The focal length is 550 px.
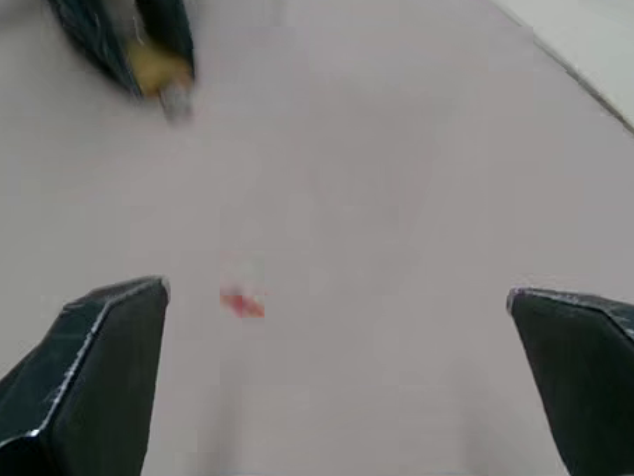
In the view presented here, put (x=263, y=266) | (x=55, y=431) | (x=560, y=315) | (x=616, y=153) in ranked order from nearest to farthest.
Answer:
(x=55, y=431), (x=560, y=315), (x=263, y=266), (x=616, y=153)

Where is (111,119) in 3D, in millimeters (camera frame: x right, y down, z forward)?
(-80, -46, 217)

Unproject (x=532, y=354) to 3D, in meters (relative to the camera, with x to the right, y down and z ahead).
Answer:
(0.038, 0.020, 0.095)

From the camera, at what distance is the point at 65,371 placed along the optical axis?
2.44 inches

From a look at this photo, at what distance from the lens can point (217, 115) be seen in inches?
9.02

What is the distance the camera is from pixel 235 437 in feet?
0.485

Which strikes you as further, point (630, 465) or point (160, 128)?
point (160, 128)

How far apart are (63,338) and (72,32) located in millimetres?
195

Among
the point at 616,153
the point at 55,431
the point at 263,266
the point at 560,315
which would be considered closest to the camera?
the point at 55,431

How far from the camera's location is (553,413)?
0.089 metres

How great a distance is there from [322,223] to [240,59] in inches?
3.78

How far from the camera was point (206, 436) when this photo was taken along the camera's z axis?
146mm

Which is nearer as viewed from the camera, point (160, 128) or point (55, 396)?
point (55, 396)

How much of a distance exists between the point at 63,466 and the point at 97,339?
16 mm

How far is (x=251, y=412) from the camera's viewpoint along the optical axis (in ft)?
0.502

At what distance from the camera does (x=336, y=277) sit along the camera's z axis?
190 millimetres

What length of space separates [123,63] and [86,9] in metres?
0.024

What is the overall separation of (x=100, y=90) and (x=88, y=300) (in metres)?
0.173

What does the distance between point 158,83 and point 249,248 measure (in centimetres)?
8.8

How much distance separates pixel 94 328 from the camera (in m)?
0.069

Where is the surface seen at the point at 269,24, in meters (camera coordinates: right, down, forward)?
(-0.022, -0.103, 0.271)

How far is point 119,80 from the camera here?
0.231 meters

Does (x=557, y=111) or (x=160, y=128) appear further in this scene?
(x=557, y=111)
